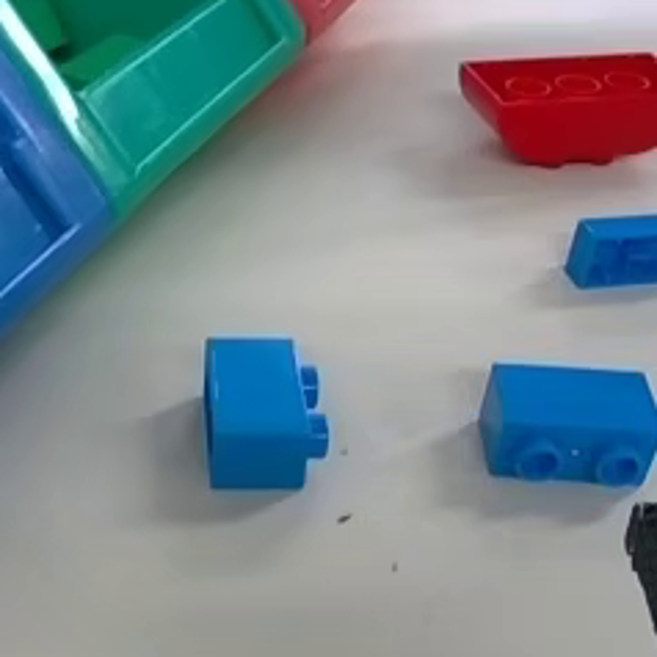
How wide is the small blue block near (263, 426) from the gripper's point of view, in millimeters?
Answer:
21
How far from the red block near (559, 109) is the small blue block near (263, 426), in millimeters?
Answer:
163
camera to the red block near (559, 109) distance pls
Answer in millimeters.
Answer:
306
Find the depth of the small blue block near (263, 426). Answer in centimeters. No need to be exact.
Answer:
21
